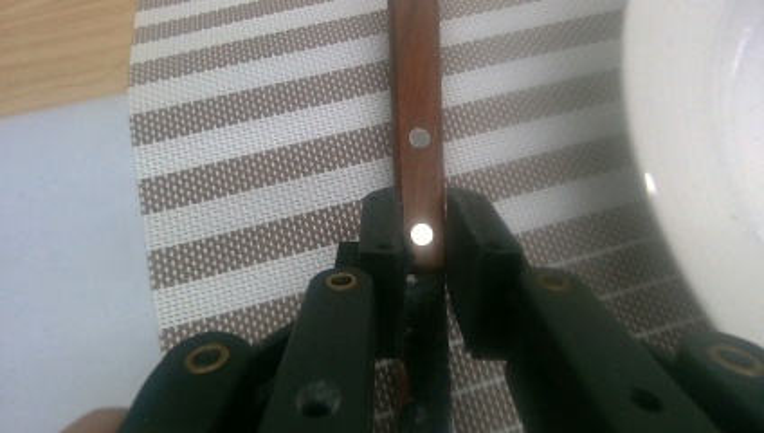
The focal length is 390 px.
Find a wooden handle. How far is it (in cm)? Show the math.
Position in the image: (415, 18)
Edge pixels: (393, 135), (441, 134)
Size in pixels = sqrt((441 - 393)^2 + (135 - 134)^2) = 48 px
True size ≈ 1.3 cm
Distance from the camera = focal length * true size / size in pixels = 390 * 1.3 / 48 = 10.6 cm
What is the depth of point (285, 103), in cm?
12.7
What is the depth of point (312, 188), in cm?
12.1
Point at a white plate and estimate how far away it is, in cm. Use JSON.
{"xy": [692, 56], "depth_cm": 10.2}
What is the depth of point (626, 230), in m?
0.120
